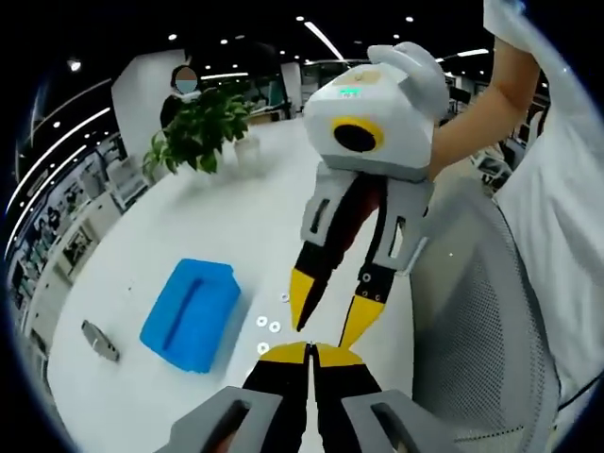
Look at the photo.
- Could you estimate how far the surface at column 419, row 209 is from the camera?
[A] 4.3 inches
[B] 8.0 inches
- [A]
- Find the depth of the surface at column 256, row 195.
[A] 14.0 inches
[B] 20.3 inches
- [B]
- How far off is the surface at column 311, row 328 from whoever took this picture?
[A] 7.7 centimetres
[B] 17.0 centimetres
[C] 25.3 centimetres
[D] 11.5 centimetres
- [C]
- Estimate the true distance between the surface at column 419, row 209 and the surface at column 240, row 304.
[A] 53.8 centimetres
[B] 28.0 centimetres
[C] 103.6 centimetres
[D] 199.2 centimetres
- [B]
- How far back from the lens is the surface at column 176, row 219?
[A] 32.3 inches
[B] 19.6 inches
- [B]
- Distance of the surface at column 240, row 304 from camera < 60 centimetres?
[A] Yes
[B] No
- [A]
